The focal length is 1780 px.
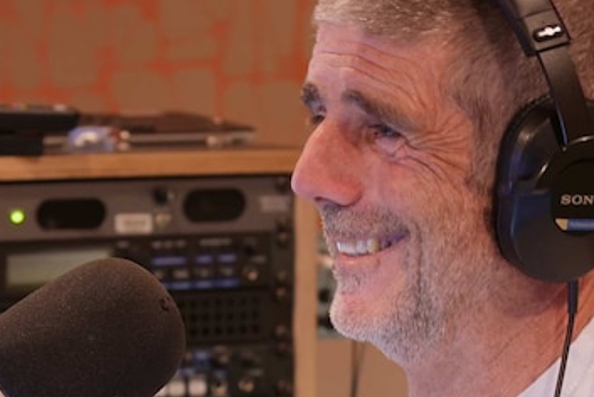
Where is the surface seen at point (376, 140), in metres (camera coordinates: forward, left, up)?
(1.36, -0.06, 0.04)

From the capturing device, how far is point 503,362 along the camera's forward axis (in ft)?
4.34

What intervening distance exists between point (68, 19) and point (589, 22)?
4.88 feet

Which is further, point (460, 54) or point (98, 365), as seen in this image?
point (460, 54)

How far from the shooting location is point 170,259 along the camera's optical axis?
1905 mm

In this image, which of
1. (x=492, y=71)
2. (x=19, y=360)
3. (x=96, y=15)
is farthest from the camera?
(x=96, y=15)

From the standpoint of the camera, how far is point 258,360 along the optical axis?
6.40ft

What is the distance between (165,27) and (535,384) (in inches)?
57.9

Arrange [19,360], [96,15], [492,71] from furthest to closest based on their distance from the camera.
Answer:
[96,15] > [492,71] > [19,360]

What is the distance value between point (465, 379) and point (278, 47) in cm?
138

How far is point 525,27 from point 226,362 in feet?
2.57

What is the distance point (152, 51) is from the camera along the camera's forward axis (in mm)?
2680

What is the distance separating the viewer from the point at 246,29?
2.66m

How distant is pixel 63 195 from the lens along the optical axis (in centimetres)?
187

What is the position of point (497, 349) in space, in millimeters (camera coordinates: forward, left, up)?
(1322, -147, -111)

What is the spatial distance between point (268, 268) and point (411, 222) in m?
0.63

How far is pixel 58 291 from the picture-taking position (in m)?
1.08

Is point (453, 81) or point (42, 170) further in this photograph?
point (42, 170)

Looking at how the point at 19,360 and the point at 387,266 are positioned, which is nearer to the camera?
the point at 19,360

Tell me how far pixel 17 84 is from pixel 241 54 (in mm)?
342

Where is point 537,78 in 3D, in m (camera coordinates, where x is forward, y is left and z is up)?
(1.29, -0.17, 0.09)

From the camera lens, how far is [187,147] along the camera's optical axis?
1968mm

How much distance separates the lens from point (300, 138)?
2.65 meters
